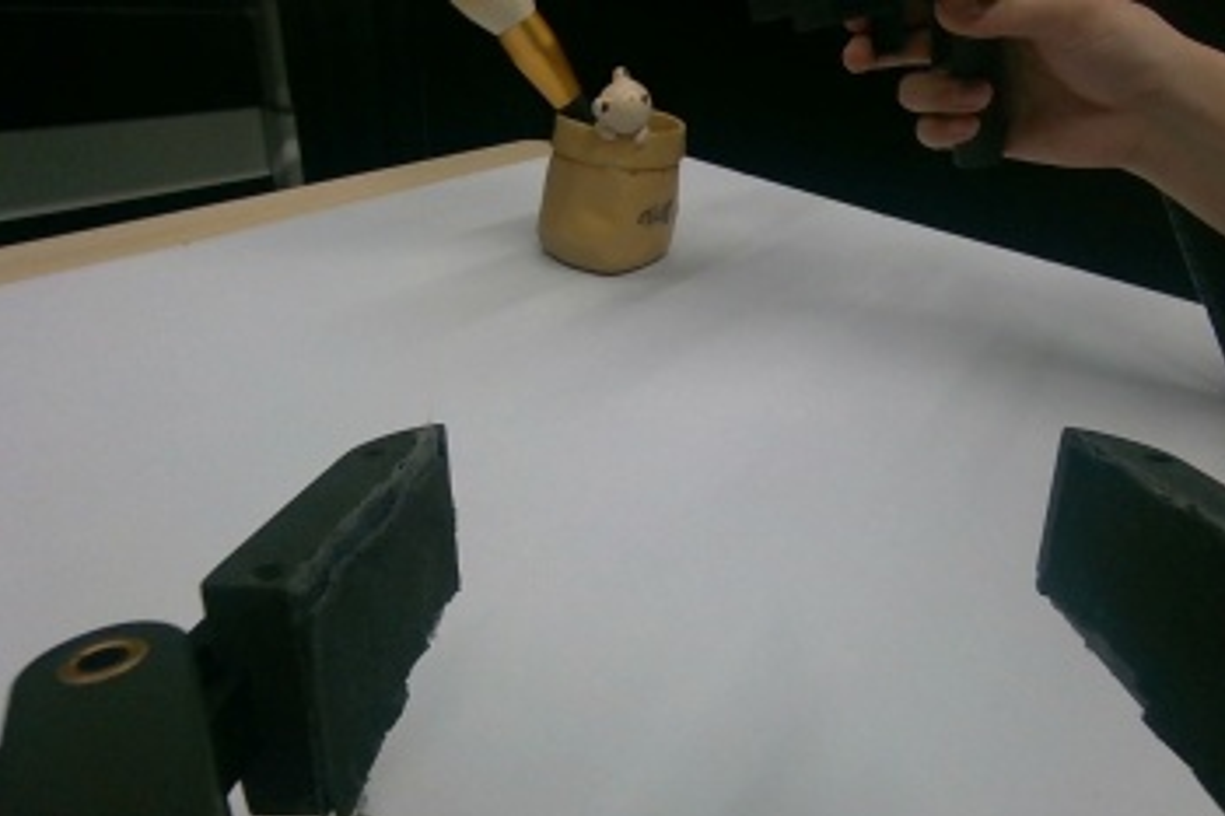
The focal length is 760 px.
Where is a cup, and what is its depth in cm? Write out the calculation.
Position in the image: (607, 215)
Edges: (601, 272), (617, 136)
Span in the image = √((617 − 601)² + (272 − 136)²) = 137 px
True span ≈ 7.2 cm
Distance from the camera = focal length × true span ÷ span in the image = 760 × 7.2 ÷ 137 = 39.9 cm
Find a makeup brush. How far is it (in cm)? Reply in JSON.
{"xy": [540, 61], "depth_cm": 38.6}
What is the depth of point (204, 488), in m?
0.25
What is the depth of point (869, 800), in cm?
19.0
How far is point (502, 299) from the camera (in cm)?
38.9
